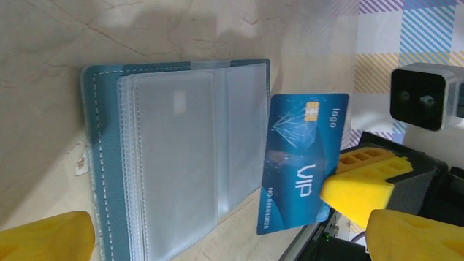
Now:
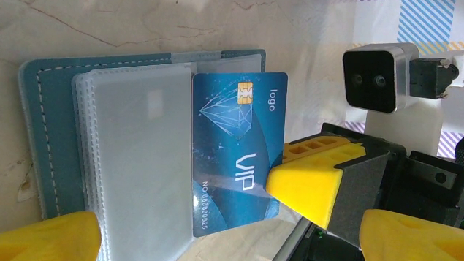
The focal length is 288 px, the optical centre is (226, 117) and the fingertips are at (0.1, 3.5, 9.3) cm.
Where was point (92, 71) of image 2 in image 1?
[131, 74]
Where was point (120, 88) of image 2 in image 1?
[152, 88]
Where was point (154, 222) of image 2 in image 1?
[183, 201]
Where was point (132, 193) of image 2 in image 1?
[162, 174]
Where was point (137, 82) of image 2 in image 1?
[165, 84]
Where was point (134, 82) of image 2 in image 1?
[163, 84]
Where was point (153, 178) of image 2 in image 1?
[179, 164]
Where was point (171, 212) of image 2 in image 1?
[197, 194]
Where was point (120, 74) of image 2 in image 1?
[153, 78]
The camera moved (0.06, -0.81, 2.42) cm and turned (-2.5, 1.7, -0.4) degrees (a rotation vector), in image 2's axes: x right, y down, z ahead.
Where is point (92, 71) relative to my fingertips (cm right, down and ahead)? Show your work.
Match in image 1: (131, 74)
Lens distortion: small
Without the rotation = (131, 74) rotated by (2.5, -1.7, 0.4) degrees = (121, 60)
Parallax in x = 121 - 92 = 29 px
Pixels from centre = 121 - 226 = -105 px
Depth = (focal length * move right - pixels from centre * move ahead) / parallax = (288 * 0.06 - (-105) * 2.42) / 29 = (17.28 - (-254.1)) / 29 = 271.38 / 29 = 9.4 cm
Right of the camera = (x - centre x) * depth / focal length = (92 - 226) * 9.4 / 288 = -4.4 cm
Down from the camera = (y - centre y) * depth / focal length = (71 - 117) * 9.4 / 288 = -1.5 cm
Offset = (right, down, depth) - fingertips = (-4.4, -1.5, 9.4) - (0.1, 3.5, 9.3) = (-4.5, -5.0, 0.1) cm
Is that point where the fingertips would close? no
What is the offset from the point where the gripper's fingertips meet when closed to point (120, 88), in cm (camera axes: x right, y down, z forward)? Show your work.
Match in image 1: (152, 88)
Lens distortion: small
Without the rotation = (152, 88) rotated by (2.5, -1.7, 0.4) degrees = (143, 74)
Parallax in x = 143 - 120 = 23 px
Pixels from centre = 143 - 226 = -83 px
Depth = (focal length * move right - pixels from centre * move ahead) / parallax = (288 * 0.06 - (-83) * 2.42) / 23 = (17.28 - (-200.86)) / 23 = 218.14 / 23 = 9.5 cm
Right of the camera = (x - centre x) * depth / focal length = (120 - 226) * 9.5 / 288 = -3.5 cm
Down from the camera = (y - centre y) * depth / focal length = (88 - 117) * 9.5 / 288 = -1.0 cm
Offset = (right, down, depth) - fingertips = (-3.5, -1.0, 9.5) - (0.1, 3.5, 9.3) = (-3.6, -4.5, 0.2) cm
Is that point where the fingertips would close? no
